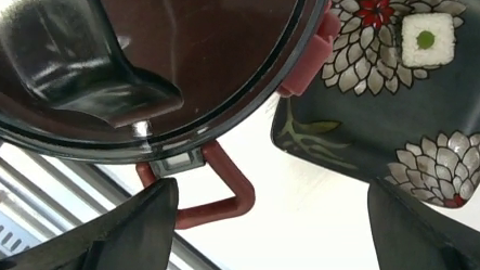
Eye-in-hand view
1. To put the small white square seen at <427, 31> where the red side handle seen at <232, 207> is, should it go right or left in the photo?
left
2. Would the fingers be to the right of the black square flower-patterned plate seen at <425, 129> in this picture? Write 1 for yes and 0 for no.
0
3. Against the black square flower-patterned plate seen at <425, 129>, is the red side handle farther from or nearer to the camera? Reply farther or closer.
closer
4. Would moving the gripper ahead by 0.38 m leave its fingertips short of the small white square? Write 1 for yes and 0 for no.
0
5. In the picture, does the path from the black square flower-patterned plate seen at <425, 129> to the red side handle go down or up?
down
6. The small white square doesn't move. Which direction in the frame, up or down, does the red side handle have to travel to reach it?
up
